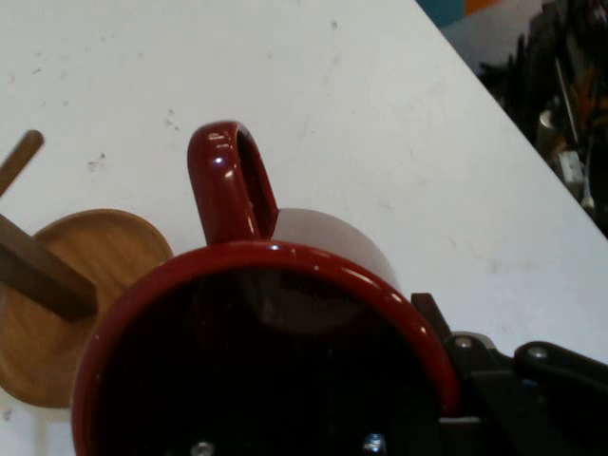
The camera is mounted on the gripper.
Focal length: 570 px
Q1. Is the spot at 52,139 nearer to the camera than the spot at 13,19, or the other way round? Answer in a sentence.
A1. That's the spot at 52,139.

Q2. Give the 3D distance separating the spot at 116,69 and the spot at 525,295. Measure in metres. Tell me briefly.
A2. Approximately 0.409 m.

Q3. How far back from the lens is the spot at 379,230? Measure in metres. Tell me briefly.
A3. 0.394 m, roughly.

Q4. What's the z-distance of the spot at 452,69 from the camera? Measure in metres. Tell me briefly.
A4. About 0.447 m from the camera.

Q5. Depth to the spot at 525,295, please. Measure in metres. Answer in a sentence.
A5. The depth is 0.350 m.

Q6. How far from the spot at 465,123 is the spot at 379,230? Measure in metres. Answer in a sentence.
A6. They're about 0.104 m apart.

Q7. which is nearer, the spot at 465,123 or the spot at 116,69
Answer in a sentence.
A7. The spot at 465,123 is in front.

